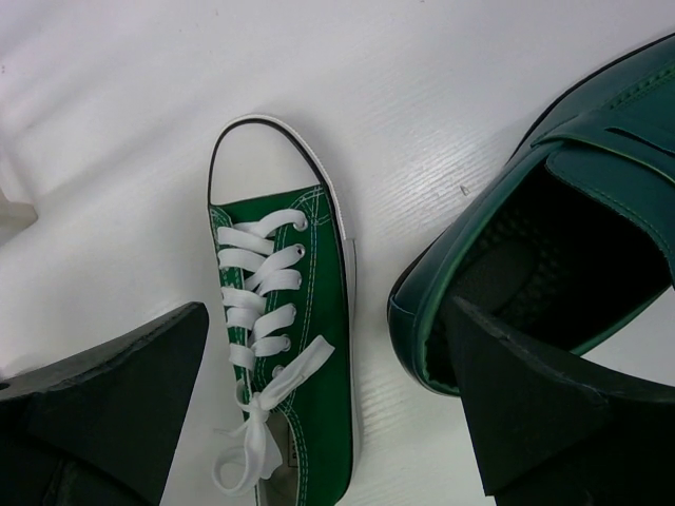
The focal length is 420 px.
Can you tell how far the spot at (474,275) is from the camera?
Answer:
Roughly 23.9 centimetres
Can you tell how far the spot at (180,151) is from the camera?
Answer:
Roughly 30.3 centimetres
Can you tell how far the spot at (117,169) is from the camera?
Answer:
Roughly 31.1 centimetres
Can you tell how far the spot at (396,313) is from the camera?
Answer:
Roughly 21.9 centimetres
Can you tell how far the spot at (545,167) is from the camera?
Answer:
Roughly 19.2 centimetres
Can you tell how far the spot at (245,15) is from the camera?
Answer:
Roughly 29.2 centimetres
